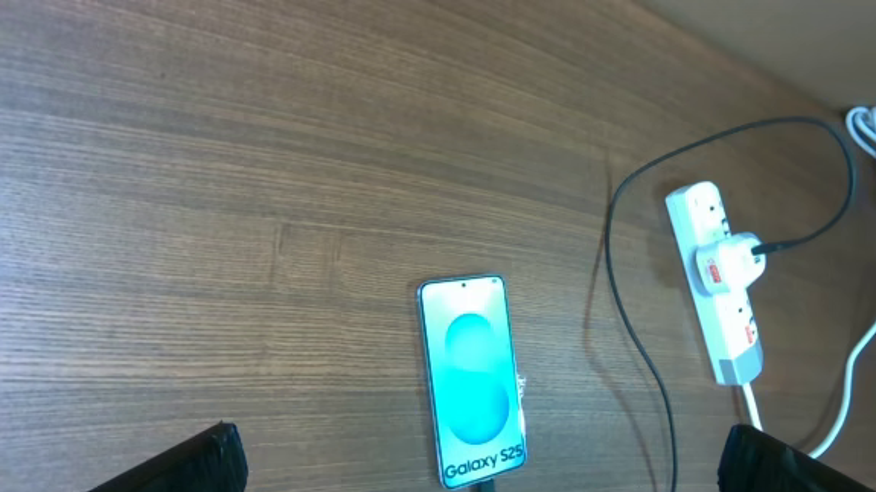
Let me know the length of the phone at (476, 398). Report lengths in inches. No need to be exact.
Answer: 6
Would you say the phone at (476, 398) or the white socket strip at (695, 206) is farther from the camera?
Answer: white socket strip
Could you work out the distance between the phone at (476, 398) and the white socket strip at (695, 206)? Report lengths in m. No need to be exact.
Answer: 0.29
